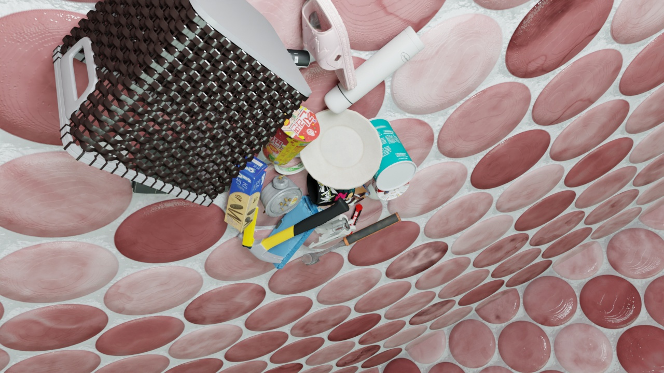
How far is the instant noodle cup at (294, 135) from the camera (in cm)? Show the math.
Opposite edges: (315, 114), (268, 160)
Real span across the line of sight ≈ 13.7 cm
Span in pixels = √((315 − 268)² + (160 − 114)²) = 66 px
Focal length ≈ 480 px
Depth = focal length × real span / span in pixels = 480 × 13.7 / 66 = 99.6 cm
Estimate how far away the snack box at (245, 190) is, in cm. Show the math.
Opposite edges: (255, 157), (238, 230)
Real span across the line of sight ≈ 17.5 cm
Span in pixels = √((255 − 238)² + (230 − 157)²) = 75 px
Depth = focal length × real span / span in pixels = 480 × 17.5 / 75 = 112.0 cm
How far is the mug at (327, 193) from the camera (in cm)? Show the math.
Opposite edges: (306, 178), (353, 194)
Real span across the line of sight ≈ 12.5 cm
Span in pixels = √((353 − 306)² + (194 − 178)²) = 50 px
Depth = focal length × real span / span in pixels = 480 × 12.5 / 50 = 120.0 cm
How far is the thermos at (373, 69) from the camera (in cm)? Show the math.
Opposite edges: (328, 108), (418, 36)
Real span across the line of sight ≈ 23.2 cm
Span in pixels = √((418 − 328)² + (108 − 36)²) = 115 px
Depth = focal length × real span / span in pixels = 480 × 23.2 / 115 = 96.8 cm
